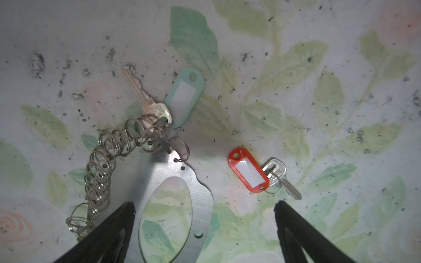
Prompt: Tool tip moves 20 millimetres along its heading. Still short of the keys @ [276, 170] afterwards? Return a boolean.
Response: True

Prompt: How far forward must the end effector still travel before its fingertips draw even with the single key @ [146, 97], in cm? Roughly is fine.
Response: 6 centimetres

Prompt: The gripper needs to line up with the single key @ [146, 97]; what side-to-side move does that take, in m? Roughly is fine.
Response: 0.05 metres left

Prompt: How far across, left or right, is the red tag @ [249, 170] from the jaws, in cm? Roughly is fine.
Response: 4 centimetres right

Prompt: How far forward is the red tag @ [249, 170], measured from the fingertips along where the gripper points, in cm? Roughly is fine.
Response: 4 centimetres

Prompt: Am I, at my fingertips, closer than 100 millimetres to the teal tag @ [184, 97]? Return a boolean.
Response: True

